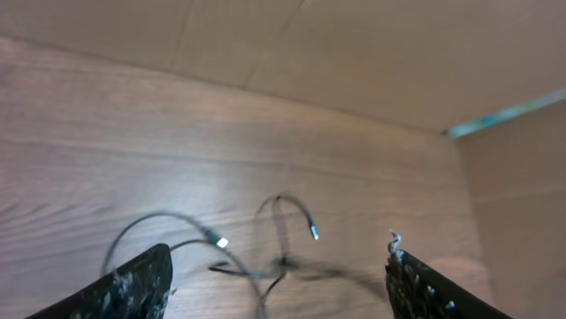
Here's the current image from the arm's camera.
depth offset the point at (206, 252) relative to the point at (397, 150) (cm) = -31.3
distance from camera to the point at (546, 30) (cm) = 49.4
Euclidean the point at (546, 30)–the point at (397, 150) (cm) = 38.7
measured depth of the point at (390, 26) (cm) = 46.8
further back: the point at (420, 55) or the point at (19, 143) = point at (420, 55)
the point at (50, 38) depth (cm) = 45.0
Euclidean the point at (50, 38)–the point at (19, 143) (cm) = 17.3
